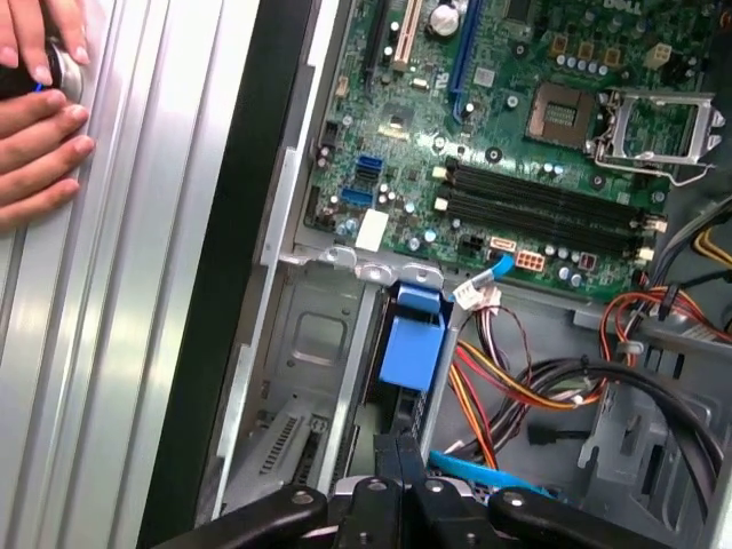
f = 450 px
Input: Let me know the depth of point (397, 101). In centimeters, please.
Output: Estimated at 31.5 cm.
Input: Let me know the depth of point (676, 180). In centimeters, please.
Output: Estimated at 29.8 cm.
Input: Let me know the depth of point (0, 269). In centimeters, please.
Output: Estimated at 34.3 cm.
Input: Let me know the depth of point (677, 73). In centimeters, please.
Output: Estimated at 30.8 cm.
